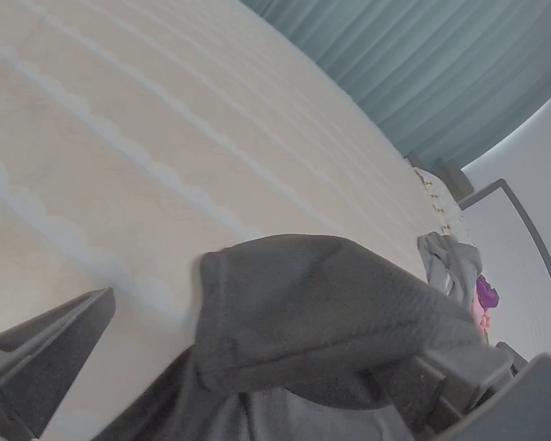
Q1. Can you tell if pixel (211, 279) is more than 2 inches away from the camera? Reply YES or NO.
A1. YES

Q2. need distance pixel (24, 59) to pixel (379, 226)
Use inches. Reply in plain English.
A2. Straight line: 19.7 inches.

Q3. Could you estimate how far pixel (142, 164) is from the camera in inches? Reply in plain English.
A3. Looks like 5.4 inches.

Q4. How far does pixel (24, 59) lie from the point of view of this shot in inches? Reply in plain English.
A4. Depth: 3.3 inches.

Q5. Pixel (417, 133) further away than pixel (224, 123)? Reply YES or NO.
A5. YES

